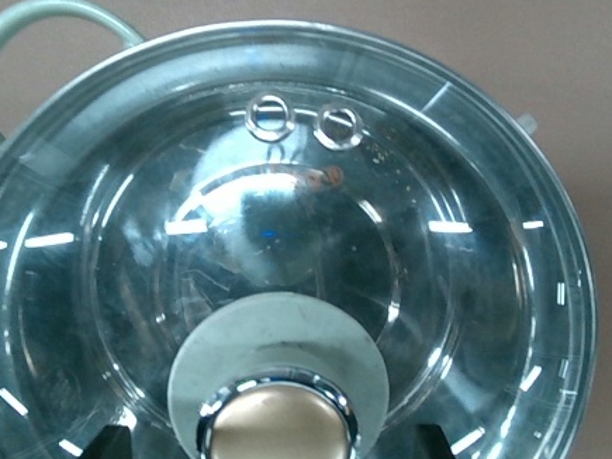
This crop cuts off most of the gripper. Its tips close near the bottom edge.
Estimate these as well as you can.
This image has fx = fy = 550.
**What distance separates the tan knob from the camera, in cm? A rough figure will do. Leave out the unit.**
15

